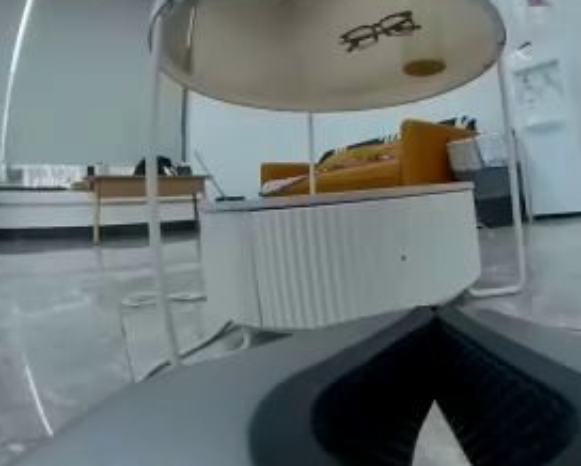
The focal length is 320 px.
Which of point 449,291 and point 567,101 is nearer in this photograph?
point 449,291

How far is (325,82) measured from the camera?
616 millimetres

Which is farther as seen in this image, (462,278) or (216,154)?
(216,154)

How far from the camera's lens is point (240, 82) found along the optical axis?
60.0 cm

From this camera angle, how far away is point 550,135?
105.3cm

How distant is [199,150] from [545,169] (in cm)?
315.2

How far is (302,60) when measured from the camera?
0.520 m

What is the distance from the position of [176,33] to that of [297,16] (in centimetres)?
16.6

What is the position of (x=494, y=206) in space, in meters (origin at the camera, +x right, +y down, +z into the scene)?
(0.843, -0.080, 1.182)

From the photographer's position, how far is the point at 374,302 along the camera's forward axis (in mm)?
352

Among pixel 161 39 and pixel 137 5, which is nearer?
pixel 161 39

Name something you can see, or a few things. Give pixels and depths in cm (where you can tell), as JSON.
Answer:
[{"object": "round coffee table", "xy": [325, 13], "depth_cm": 36.8}, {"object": "orange sofa", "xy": [364, 163]}]

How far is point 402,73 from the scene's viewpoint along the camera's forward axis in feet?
1.884

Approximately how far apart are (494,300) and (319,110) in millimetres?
600

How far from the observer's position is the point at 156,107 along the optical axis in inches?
14.33

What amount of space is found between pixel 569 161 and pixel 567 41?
753 mm

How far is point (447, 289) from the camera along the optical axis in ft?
1.266

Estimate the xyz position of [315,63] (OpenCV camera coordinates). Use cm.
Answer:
(2.7, -29.5, 53.0)
